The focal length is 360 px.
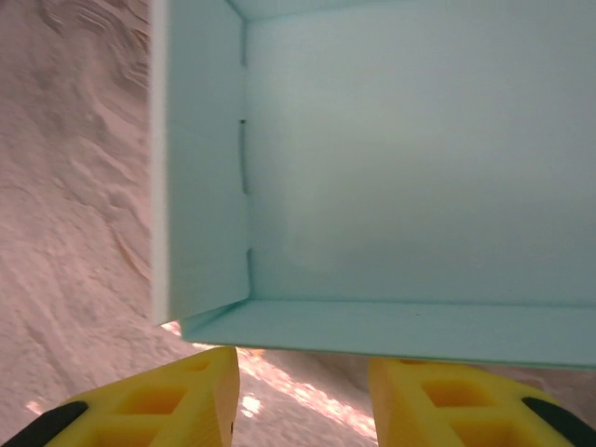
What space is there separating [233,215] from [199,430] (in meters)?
0.07

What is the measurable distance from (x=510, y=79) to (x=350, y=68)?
4.9cm

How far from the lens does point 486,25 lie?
4.40 inches

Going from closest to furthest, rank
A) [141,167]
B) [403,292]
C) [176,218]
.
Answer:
[176,218]
[403,292]
[141,167]

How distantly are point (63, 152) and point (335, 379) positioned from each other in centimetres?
14.1

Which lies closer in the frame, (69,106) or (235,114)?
(235,114)

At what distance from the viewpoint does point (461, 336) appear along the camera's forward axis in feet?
0.28

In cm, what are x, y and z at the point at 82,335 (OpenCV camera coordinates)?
(-8.8, 4.5, 14.7)

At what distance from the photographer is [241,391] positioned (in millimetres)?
129

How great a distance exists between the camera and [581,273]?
4.09 inches

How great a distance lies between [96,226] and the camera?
5.76 inches

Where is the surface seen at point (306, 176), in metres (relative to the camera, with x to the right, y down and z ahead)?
(0.003, -0.016, 0.125)

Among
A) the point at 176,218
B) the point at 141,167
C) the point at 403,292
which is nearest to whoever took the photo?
the point at 176,218

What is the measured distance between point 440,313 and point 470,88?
0.07 metres

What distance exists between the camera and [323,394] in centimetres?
12.2

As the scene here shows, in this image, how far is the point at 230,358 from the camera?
86 mm

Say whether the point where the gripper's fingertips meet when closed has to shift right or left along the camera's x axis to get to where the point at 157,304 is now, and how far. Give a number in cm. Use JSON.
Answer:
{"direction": "left", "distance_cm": 3.5}

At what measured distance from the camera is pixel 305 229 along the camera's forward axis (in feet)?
0.41

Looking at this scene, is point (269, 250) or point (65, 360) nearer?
point (269, 250)

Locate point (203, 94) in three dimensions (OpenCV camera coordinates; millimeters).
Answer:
(-28, -38, 105)

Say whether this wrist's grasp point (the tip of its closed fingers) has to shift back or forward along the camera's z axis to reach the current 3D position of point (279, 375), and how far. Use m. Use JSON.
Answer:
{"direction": "forward", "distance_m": 0.032}

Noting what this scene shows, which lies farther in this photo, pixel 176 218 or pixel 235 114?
pixel 235 114

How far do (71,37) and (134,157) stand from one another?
0.203 feet

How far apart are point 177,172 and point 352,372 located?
0.08 m

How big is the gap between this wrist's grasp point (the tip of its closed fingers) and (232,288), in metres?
0.04

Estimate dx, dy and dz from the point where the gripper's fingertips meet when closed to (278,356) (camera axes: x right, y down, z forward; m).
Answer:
(-0.008, 0.010, 0.033)

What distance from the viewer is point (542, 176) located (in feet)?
0.35
